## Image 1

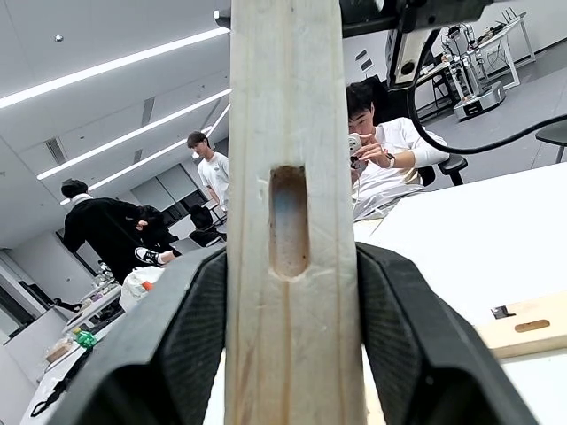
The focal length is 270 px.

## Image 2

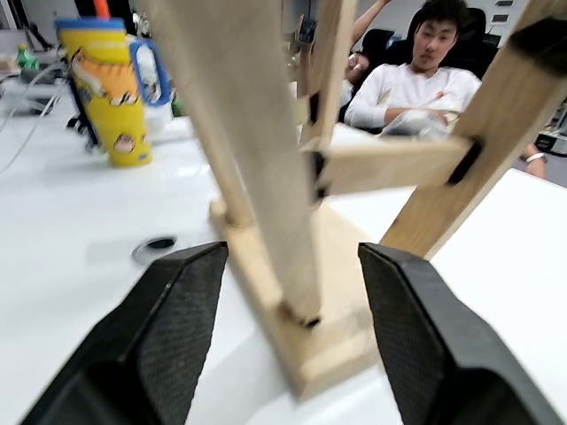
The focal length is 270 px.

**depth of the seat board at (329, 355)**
The image puts the seat board at (329, 355) at a depth of 16.1 centimetres.

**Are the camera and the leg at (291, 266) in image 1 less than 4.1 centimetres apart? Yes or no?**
No.

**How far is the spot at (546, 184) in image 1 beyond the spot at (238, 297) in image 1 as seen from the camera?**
The depth gap between the spot at (238, 297) in image 1 and the farther spot at (546, 184) in image 1 is 38.6 centimetres.

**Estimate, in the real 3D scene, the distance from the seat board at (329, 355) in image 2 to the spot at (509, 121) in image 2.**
The 3D distance between the seat board at (329, 355) in image 2 and the spot at (509, 121) in image 2 comes to 14.7 centimetres.

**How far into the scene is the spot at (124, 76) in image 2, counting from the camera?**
The spot at (124, 76) in image 2 appears at a camera distance of 39.3 centimetres.

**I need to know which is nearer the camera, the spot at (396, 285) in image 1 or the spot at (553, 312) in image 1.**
In the depth comparison of the spot at (396, 285) in image 1 and the spot at (553, 312) in image 1, the closer one is the spot at (396, 285) in image 1.

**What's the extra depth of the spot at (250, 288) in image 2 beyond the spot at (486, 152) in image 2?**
Behind the spot at (486, 152) in image 2, at a greater camera distance, sits the spot at (250, 288) in image 2, by 8.8 centimetres.

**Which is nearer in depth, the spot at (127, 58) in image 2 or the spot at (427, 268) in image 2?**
Between the spot at (427, 268) in image 2 and the spot at (127, 58) in image 2, the nearer to the camera turns out to be the spot at (427, 268) in image 2.

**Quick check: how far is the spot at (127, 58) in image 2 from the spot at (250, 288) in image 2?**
In the real scene, the spot at (127, 58) in image 2 and the spot at (250, 288) in image 2 are separated by 40.2 centimetres, point to point.

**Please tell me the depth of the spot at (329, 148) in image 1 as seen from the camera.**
Seen from the camera, the spot at (329, 148) in image 1 lies at a depth of 8.4 centimetres.

